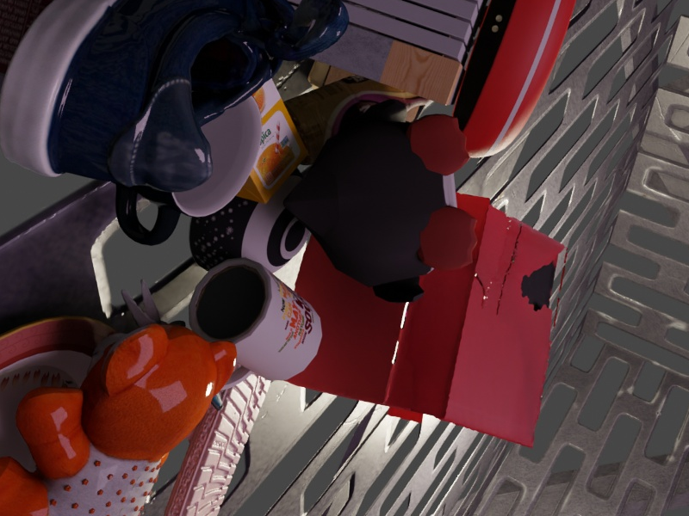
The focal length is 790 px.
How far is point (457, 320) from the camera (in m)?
0.695
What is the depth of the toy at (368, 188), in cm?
66.6
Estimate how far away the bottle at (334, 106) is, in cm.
70.4
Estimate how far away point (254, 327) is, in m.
0.608
